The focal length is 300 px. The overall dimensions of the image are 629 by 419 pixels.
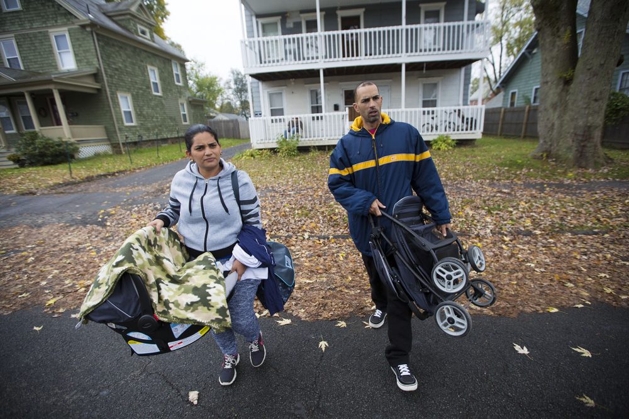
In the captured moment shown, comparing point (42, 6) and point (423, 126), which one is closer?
point (423, 126)

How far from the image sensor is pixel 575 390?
218cm

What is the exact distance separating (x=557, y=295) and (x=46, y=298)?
20.5 feet

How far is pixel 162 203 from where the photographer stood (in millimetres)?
7695

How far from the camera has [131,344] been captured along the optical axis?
6.09 feet

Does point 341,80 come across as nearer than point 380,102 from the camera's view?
No

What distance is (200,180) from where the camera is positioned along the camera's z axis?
227 centimetres

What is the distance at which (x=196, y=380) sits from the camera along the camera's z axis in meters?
2.51

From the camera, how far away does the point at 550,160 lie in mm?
8805

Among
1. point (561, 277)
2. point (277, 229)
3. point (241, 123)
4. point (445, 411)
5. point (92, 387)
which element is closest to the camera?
point (445, 411)

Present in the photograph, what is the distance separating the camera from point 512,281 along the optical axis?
368 cm

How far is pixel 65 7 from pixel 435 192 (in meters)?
22.9

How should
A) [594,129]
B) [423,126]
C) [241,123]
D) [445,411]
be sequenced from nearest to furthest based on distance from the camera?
1. [445,411]
2. [594,129]
3. [423,126]
4. [241,123]

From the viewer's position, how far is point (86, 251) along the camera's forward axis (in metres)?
5.24

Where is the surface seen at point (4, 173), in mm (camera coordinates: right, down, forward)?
(-12310, -1409, 11836)

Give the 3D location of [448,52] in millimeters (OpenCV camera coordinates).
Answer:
(5807, -6786, 12906)

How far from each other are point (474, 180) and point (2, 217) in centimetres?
1181

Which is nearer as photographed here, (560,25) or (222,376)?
(222,376)

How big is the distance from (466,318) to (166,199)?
804cm

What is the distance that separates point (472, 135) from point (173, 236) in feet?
47.0

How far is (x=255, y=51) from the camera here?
13945mm

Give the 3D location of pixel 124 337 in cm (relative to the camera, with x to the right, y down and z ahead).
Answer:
(-117, 79, 183)

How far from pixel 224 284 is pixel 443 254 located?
1523 mm
